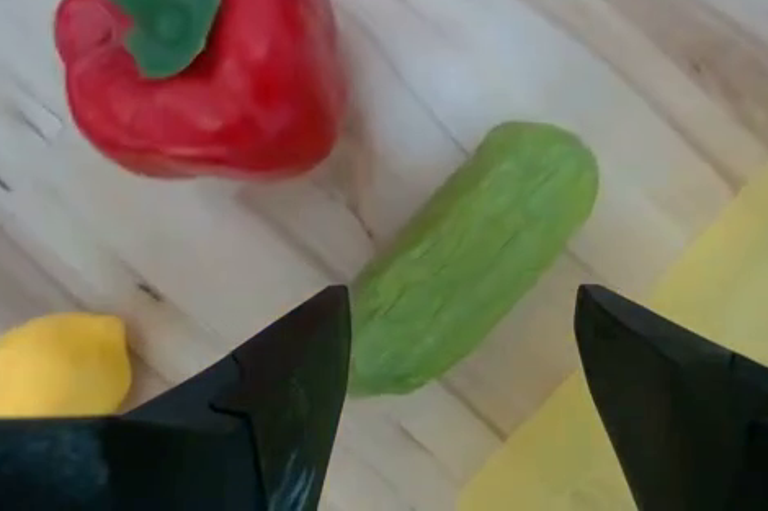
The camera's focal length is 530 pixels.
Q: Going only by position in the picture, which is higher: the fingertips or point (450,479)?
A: The fingertips.
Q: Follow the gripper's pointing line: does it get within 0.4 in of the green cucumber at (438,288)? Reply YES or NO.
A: NO.
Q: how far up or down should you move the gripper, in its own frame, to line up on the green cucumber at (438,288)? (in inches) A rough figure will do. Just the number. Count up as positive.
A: -1
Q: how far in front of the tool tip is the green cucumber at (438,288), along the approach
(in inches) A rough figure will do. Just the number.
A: 2
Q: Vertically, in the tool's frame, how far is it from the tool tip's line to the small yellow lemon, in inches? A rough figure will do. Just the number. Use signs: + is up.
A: -2
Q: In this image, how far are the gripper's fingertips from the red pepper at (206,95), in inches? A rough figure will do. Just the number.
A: 3
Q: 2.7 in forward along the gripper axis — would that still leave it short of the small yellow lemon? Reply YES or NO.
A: NO.
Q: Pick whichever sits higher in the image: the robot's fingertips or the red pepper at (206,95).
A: The red pepper at (206,95).
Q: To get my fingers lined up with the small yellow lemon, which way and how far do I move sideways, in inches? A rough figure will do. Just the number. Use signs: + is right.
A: -5
